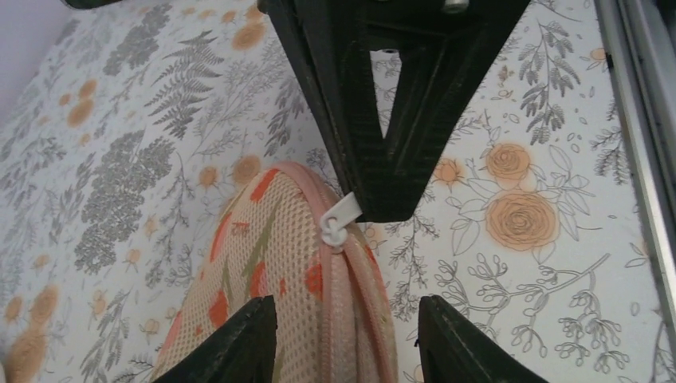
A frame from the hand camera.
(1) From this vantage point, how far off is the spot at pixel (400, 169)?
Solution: Approximately 10.5 cm.
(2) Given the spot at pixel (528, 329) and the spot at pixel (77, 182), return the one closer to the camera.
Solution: The spot at pixel (528, 329).
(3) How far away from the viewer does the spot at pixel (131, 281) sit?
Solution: Approximately 28.6 cm.
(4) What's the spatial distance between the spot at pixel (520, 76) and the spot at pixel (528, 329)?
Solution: Approximately 17.4 cm.
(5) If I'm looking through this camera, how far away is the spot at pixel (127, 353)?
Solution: Approximately 25.7 cm.
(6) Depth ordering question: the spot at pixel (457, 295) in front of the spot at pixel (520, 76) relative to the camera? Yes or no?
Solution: Yes.
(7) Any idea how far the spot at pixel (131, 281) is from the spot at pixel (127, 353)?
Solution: Approximately 5.7 cm.
